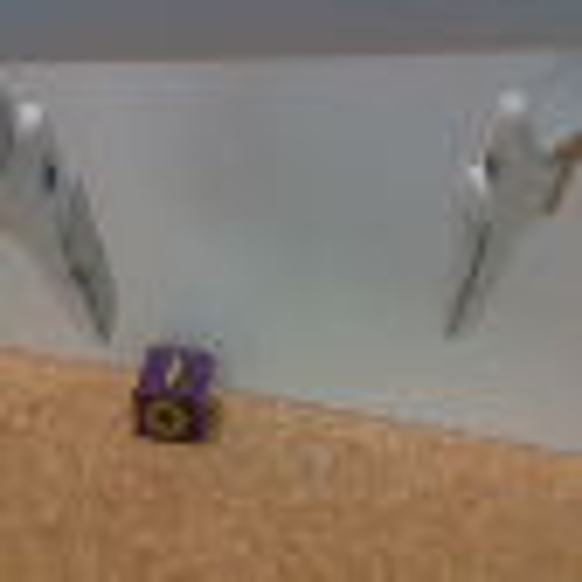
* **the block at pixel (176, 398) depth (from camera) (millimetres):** 375
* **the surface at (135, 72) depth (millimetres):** 340
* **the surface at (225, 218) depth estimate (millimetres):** 372
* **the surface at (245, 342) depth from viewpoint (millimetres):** 410
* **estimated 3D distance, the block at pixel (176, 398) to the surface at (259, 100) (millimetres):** 155
